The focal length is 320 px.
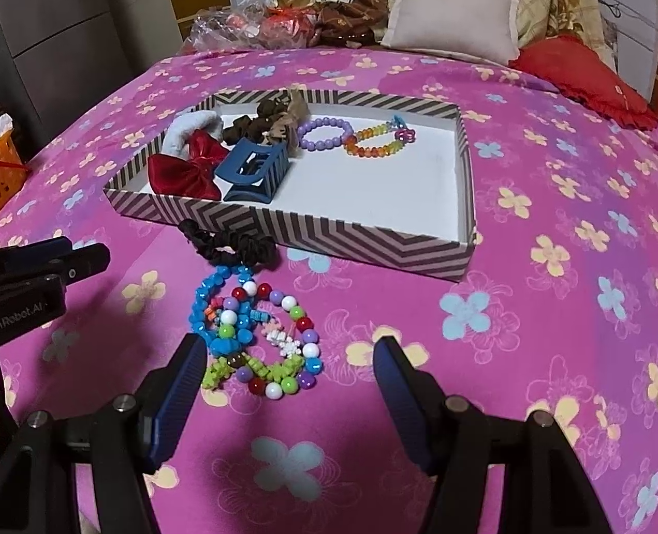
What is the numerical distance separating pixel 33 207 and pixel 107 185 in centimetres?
24.6

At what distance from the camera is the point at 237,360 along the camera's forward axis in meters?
0.17

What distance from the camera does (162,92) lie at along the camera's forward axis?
1.835ft

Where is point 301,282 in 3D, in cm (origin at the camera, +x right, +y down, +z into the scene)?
(-1.9, 1.1, 21.4)

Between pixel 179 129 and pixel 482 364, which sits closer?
pixel 482 364

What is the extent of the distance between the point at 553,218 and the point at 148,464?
32.6 centimetres

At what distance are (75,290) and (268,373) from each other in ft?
0.67

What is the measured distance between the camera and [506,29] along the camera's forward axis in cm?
61.5

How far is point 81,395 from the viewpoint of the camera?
6.23 inches

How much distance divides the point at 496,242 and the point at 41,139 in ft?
5.07

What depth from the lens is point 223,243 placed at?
23.5 centimetres

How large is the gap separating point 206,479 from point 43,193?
51.5 cm

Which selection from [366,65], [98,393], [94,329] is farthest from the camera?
[366,65]

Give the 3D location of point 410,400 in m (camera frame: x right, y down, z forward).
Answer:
(0.025, 0.039, 0.085)

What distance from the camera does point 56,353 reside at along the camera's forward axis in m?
0.18

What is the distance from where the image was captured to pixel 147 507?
0.137 feet

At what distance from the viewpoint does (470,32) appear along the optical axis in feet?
2.08

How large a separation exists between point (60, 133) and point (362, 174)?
136.8cm

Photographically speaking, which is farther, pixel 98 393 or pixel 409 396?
pixel 98 393

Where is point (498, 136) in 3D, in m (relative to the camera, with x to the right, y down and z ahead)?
(0.217, -0.158, 0.332)

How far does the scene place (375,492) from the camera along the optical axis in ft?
0.42

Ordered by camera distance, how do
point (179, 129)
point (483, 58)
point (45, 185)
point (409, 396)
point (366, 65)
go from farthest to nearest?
point (483, 58), point (366, 65), point (45, 185), point (179, 129), point (409, 396)

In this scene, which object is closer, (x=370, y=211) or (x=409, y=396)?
(x=409, y=396)
